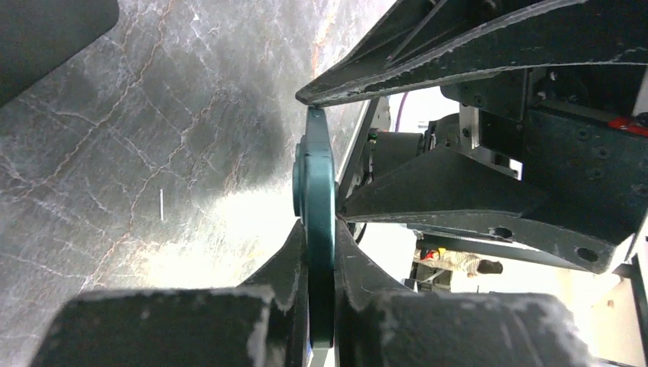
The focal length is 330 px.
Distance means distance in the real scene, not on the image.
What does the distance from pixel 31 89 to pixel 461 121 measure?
0.617 feet

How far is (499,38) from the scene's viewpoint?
104mm

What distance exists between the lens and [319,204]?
85mm

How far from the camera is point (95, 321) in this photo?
0.033m

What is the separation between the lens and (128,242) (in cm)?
13.1

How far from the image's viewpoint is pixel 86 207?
0.378ft

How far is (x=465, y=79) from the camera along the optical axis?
0.384ft

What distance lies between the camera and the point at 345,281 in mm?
80

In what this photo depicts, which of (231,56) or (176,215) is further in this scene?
(231,56)

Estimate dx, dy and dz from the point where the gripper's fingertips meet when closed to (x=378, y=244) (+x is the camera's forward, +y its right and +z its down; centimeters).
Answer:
(36.7, 7.9, 7.5)

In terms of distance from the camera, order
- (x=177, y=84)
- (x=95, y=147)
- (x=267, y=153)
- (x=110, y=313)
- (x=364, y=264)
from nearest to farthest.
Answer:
(x=110, y=313) → (x=364, y=264) → (x=95, y=147) → (x=177, y=84) → (x=267, y=153)

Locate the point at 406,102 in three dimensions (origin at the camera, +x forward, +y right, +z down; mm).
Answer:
(605, 142, -150)

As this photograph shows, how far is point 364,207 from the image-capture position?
178mm

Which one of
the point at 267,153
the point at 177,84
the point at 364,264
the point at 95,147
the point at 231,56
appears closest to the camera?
the point at 364,264

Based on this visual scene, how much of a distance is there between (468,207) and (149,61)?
154 mm

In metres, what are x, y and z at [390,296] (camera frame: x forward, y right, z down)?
(0.035, 0.006, 0.012)

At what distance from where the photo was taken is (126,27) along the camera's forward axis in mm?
122

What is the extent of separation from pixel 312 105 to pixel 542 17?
81 millimetres

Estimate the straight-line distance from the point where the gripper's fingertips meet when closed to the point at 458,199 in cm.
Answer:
6.9

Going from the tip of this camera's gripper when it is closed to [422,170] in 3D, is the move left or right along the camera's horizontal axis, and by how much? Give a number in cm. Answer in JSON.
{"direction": "right", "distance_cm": 5.6}

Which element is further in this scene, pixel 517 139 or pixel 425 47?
pixel 517 139

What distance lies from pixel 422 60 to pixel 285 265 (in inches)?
3.27

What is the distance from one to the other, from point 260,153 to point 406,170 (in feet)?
0.297

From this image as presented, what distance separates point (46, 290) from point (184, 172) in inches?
2.63

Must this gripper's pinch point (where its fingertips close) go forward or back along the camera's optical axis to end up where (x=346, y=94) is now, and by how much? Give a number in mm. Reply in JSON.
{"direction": "back", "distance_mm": 22}

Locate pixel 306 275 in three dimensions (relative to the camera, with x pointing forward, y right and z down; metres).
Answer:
(0.088, -0.006, 0.024)

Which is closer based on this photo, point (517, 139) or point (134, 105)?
point (134, 105)
